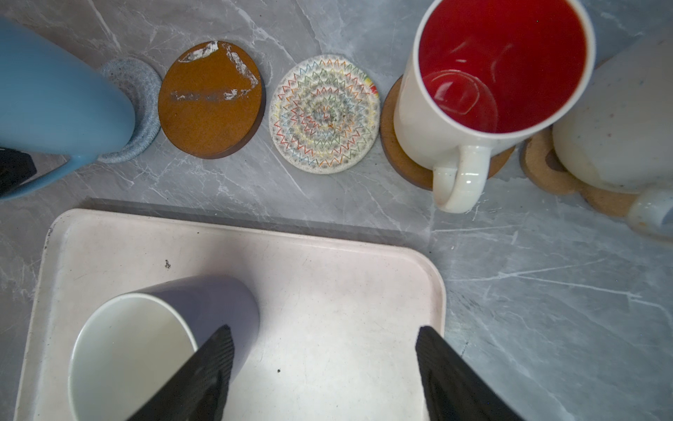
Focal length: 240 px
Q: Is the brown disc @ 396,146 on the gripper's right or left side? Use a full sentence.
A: To center on the brown disc @ 396,146, the arm must translate right.
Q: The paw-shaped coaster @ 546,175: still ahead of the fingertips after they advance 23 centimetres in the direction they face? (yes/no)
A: No.
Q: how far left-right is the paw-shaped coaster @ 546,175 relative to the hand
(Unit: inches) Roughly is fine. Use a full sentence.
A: The lateral move that lines the hand up with the paw-shaped coaster @ 546,175 is 7 inches right.
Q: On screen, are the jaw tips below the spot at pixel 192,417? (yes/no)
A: No.
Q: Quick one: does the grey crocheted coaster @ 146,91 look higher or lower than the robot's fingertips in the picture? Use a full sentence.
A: In the picture, the grey crocheted coaster @ 146,91 appears higher than the robot's fingertips.
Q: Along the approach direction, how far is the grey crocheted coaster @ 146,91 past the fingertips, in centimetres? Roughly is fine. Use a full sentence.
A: To be level with the grey crocheted coaster @ 146,91, the gripper must still advance 21 centimetres.
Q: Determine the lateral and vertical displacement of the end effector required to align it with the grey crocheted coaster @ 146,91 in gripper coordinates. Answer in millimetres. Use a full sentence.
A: To center the grey crocheted coaster @ 146,91 on the tool axis, the gripper moves 187 millimetres left and 75 millimetres up.
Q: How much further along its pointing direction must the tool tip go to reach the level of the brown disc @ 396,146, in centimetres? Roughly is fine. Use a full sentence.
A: Measured along the approach axis, the fingertips are short of the brown disc @ 396,146 by 14 centimetres.
